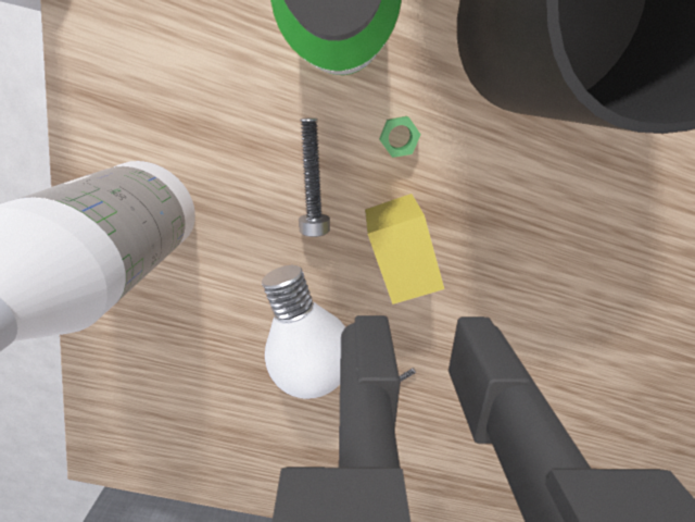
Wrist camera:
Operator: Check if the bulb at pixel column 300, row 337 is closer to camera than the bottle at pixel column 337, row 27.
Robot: Nope.
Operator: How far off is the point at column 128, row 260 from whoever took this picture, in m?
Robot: Looks like 0.154 meters.
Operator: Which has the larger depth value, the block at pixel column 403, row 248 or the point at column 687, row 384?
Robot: the point at column 687, row 384
